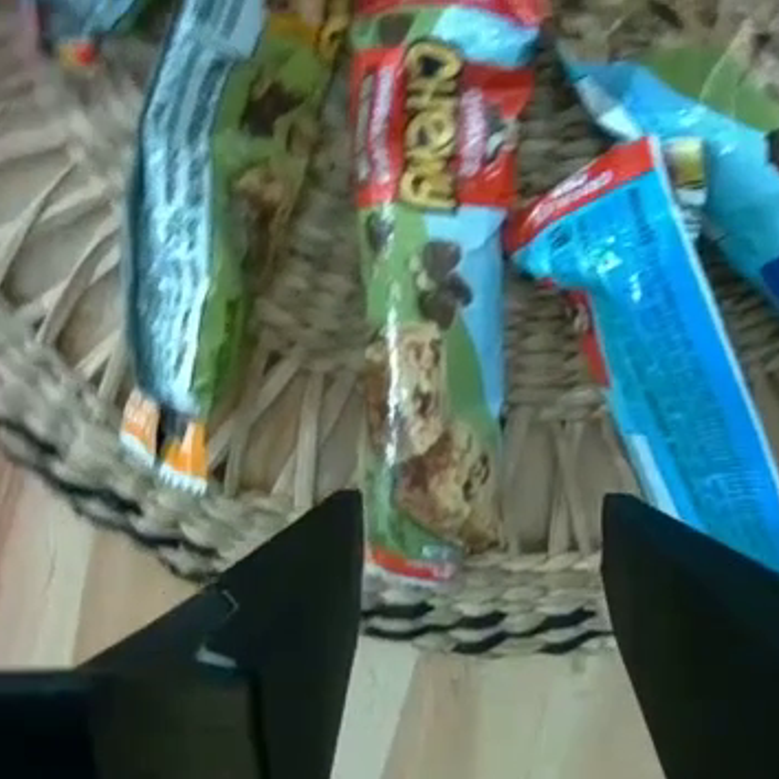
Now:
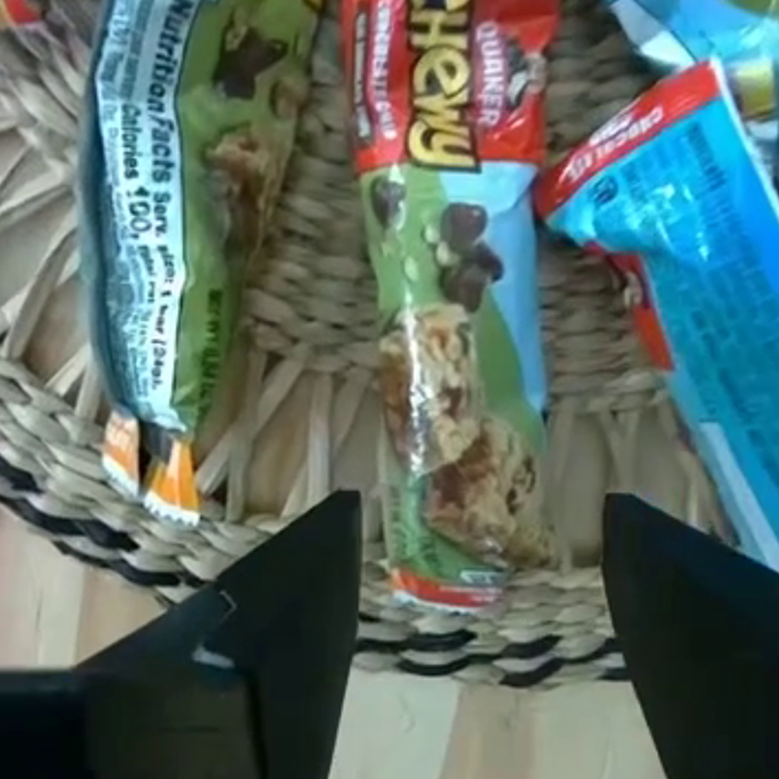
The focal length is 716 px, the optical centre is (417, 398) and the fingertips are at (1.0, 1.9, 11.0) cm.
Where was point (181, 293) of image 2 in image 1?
[204, 301]
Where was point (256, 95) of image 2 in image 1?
[275, 136]
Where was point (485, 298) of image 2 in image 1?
[455, 319]
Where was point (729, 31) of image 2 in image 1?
[670, 112]
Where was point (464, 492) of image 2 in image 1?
[429, 479]
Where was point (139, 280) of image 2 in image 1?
[168, 287]
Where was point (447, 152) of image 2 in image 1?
[432, 196]
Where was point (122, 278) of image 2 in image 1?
[153, 284]
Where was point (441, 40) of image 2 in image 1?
[432, 103]
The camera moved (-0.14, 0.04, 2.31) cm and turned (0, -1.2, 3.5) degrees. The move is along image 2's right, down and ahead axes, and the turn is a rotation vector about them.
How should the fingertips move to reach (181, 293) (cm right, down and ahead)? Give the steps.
Same point in image 1: (204, 301)
Lens distortion: small
Corrected for the turn = (204, 301) rotated by (0, 1.2, -3.5) degrees = (215, 314)
Parallax in x = 215 − 181 = 34 px
Pixels from centre = 215 − 417 = -202 px
Depth = (focal length × move right − pixels from centre × move ahead) / parallax = (716 × (-0.14) − (-202) × 2.31) / 34 = (-100.24 − (-466.62)) / 34 = 366.38 / 34 = 10.8 cm
Right of the camera = (x − centre x) × depth / focal length = (181 − 417) × 10.8 / 716 = -3.6 cm
Down from the camera = (y − centre y) × depth / focal length = (293 − 398) × 10.8 / 716 = -1.6 cm
From the fingertips = (right, down, depth) − fingertips = (-3.6, -1.6, 10.8) − (1.0, 1.9, 11.0) = (-4.6, -3.5, -0.2) cm
Would closing now pinch that exact spot? no
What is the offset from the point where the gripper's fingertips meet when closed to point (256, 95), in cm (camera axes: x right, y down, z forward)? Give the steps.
Same point in image 1: (275, 136)
Lens distortion: small
Corrected for the turn = (275, 136) rotated by (0, 1.2, -3.5) degrees = (275, 146)
Parallax in y = 146 − 95 = 51 px
Pixels from centre = 146 − 398 = -252 px
Depth = (focal length × move down − pixels from centre × move ahead) / parallax = (716 × 0.04 − (-252) × 2.31) / 51 = (28.64 − (-582.12)) / 51 = 610.76 / 51 = 12.0 cm
Right of the camera = (x − centre x) × depth / focal length = (256 − 417) × 12.0 / 716 = -2.7 cm
Down from the camera = (y − centre y) × depth / focal length = (95 − 398) × 12.0 / 716 = -5.1 cm
From the fingertips = (right, down, depth) − fingertips = (-2.7, -5.1, 12.0) − (1.0, 1.9, 11.0) = (-3.7, -7.0, 1.0) cm
Would closing now pinch that exact spot? no
